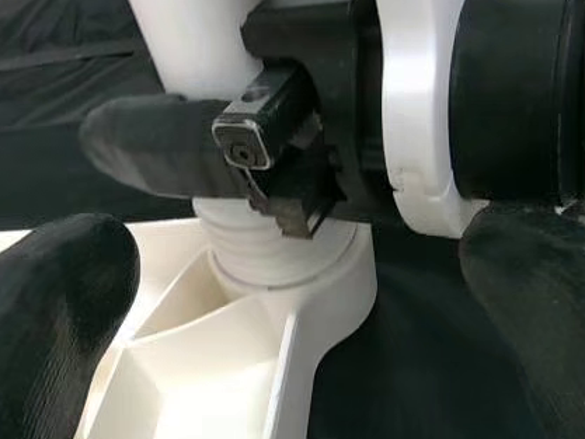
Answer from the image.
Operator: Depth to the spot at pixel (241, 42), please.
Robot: Approx. 5.1 in.
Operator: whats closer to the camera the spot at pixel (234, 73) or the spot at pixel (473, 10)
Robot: The spot at pixel (473, 10).
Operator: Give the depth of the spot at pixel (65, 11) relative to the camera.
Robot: Approx. 16.8 in.
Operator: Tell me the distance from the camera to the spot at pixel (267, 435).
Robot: Approx. 5.8 in.
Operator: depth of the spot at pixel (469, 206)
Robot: Approx. 4.8 in.
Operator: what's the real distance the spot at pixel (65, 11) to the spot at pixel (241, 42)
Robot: Approx. 14.2 in.
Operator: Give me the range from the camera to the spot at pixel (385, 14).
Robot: Approx. 4.0 in.
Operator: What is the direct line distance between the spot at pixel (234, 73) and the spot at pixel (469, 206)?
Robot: Approx. 2.4 in.
